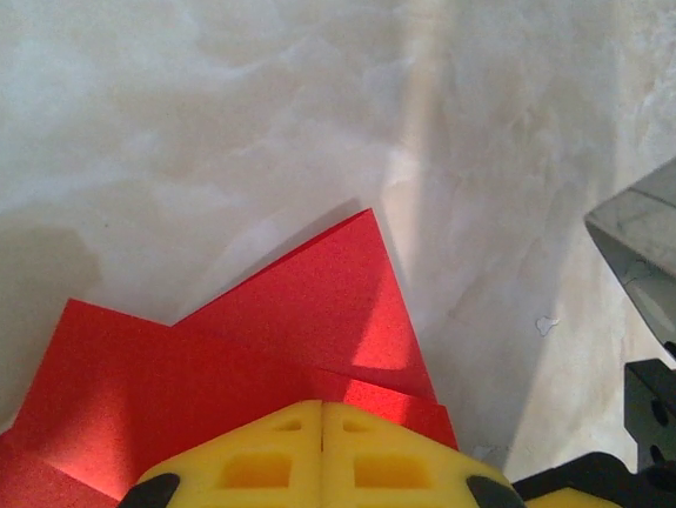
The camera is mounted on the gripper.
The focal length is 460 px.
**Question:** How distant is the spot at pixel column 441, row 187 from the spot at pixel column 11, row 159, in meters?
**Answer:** 0.10 m

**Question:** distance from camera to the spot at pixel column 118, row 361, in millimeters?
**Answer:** 67 mm

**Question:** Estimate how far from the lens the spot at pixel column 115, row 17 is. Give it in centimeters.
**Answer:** 7 cm

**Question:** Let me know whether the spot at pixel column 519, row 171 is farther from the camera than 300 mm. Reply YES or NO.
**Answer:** NO

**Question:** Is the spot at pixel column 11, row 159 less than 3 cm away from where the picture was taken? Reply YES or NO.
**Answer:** NO

